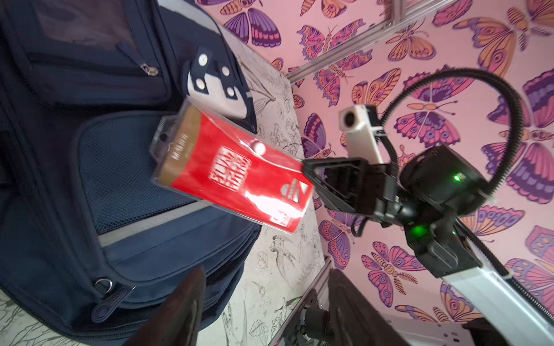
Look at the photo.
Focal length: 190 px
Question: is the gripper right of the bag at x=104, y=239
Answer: yes

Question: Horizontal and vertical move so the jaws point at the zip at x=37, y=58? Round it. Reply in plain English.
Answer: Aiming the tool tip at the zip at x=37, y=58 without moving forward requires 8 in to the left and 4 in up.

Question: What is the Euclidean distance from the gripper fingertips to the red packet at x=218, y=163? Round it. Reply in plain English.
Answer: The distance from the fingertips to the red packet is 5 in.

